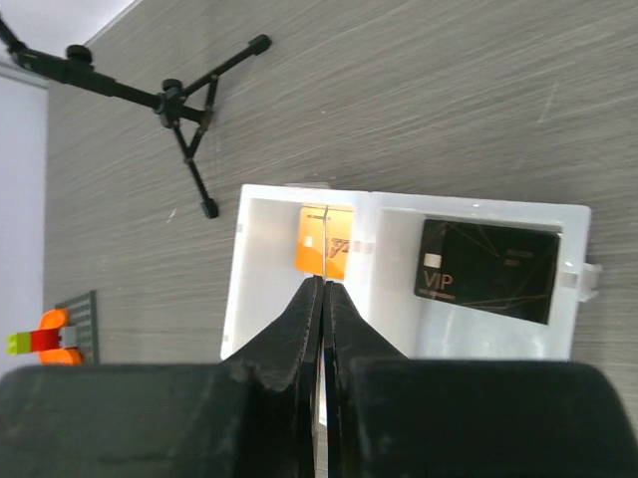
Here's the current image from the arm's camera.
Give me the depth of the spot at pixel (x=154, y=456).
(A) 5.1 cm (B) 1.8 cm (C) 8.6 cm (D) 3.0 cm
(D) 3.0 cm
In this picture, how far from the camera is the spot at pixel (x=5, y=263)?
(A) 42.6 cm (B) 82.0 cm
(B) 82.0 cm
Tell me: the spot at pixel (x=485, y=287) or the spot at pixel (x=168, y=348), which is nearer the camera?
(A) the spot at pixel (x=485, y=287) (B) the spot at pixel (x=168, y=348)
(A) the spot at pixel (x=485, y=287)
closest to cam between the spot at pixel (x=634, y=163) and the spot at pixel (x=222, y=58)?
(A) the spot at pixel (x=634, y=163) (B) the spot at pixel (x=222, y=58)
(A) the spot at pixel (x=634, y=163)
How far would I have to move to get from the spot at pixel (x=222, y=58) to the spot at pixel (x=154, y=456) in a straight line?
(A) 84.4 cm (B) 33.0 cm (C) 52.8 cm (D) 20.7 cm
(C) 52.8 cm
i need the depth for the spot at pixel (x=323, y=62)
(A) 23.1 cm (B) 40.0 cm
(B) 40.0 cm
